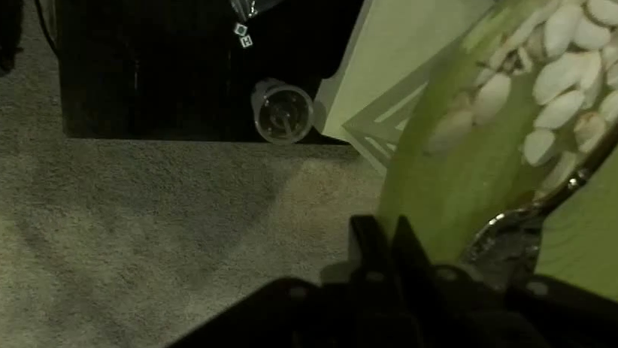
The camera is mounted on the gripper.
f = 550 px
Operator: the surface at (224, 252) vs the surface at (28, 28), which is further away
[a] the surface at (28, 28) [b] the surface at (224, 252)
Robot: b
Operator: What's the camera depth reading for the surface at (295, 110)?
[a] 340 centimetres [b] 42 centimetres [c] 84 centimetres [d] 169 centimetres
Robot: c
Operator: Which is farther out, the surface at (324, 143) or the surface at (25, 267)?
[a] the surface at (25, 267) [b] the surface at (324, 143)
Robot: a
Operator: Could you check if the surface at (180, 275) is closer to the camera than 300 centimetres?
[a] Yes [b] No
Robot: a
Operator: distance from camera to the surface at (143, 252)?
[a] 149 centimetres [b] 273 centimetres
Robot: a
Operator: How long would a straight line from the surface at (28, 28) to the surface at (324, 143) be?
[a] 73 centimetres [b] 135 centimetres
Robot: a
